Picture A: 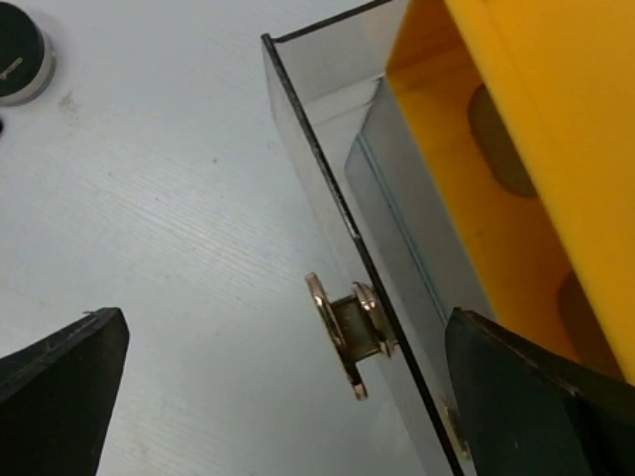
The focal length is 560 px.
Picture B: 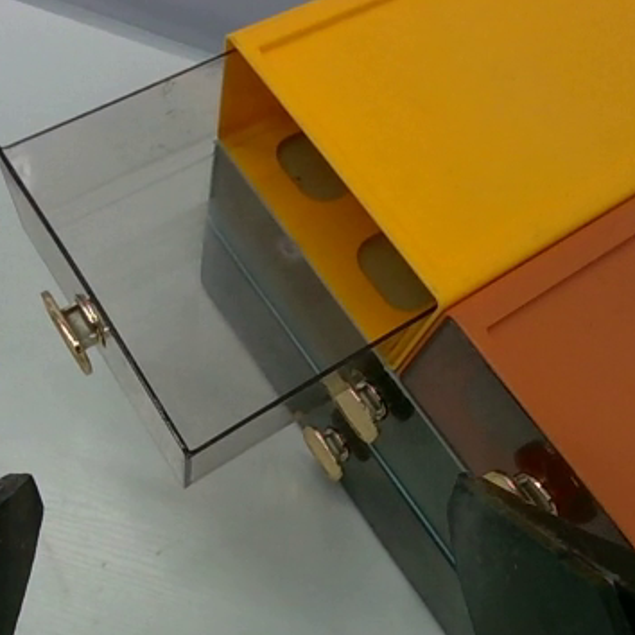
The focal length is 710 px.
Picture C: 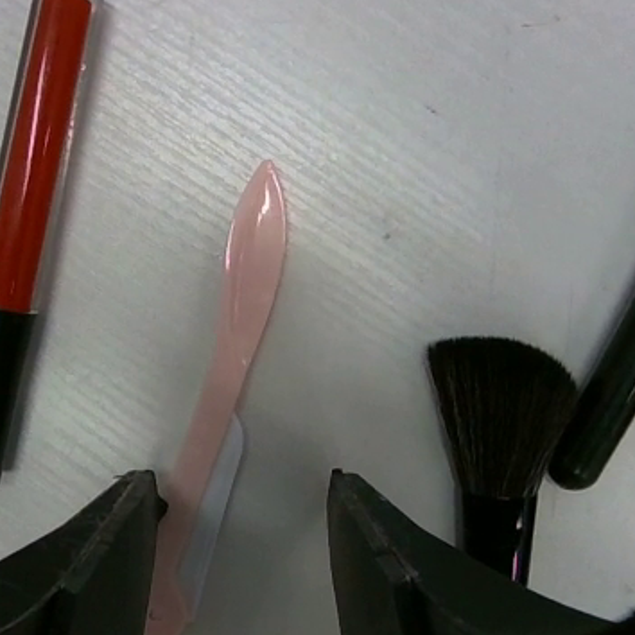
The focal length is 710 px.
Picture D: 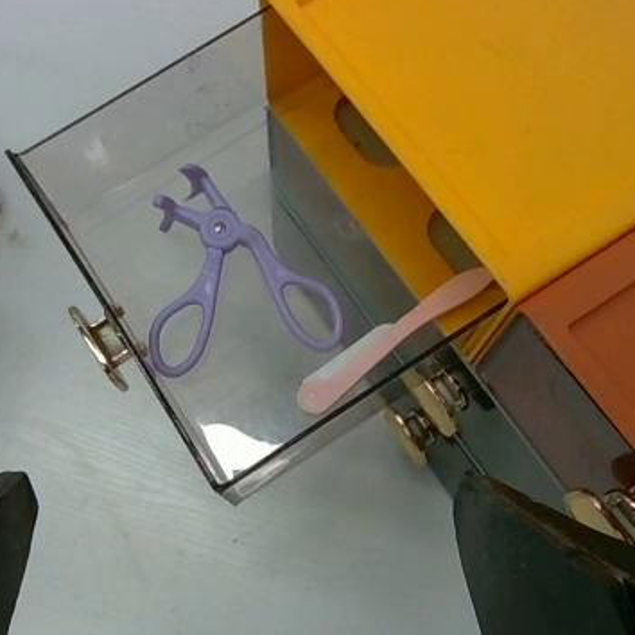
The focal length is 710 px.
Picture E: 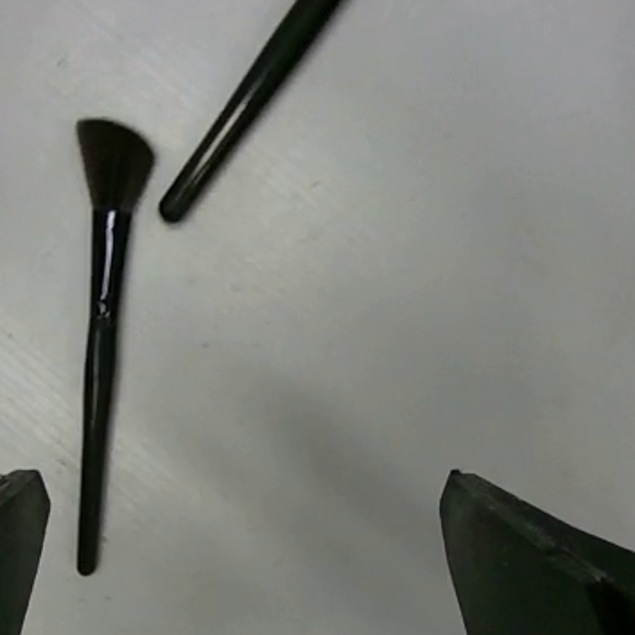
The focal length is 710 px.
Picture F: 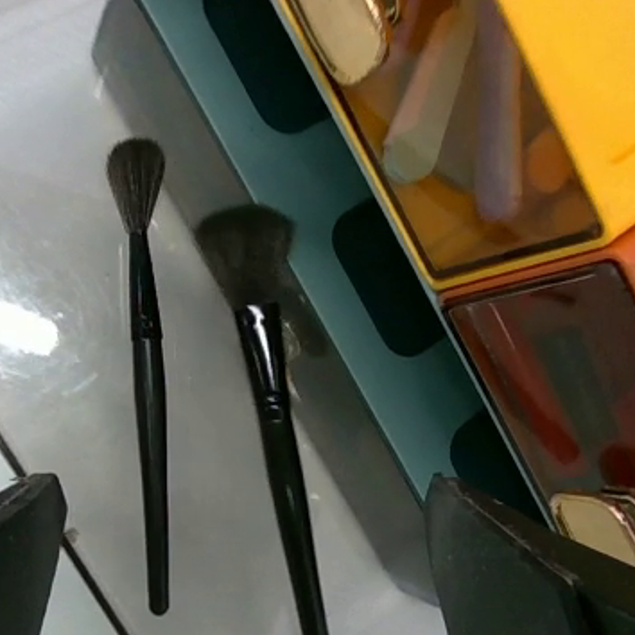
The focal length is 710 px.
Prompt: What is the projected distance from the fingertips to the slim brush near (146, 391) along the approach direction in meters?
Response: about 0.147 m

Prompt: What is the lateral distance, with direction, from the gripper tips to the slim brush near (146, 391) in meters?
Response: left 0.047 m

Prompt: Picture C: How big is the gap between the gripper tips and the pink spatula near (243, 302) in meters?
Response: about 0.039 m

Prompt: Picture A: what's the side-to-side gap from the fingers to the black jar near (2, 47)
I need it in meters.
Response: left 0.181 m

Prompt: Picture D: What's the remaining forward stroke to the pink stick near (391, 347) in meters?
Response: about 0.128 m

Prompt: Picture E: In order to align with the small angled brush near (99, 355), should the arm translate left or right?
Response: left

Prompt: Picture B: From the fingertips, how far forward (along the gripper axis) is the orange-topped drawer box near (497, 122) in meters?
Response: about 0.223 m

